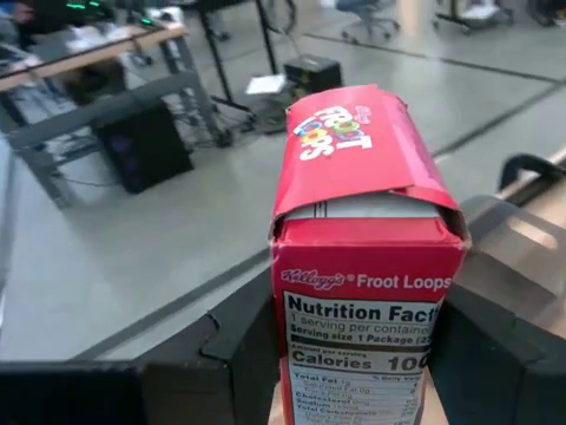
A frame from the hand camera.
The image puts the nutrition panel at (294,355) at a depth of 0.09 m.
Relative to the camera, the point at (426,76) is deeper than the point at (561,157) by 2.51 m.
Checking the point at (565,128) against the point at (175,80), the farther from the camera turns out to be the point at (175,80).
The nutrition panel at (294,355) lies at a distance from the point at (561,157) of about 0.65 m.
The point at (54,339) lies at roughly 1.73 m from the camera.
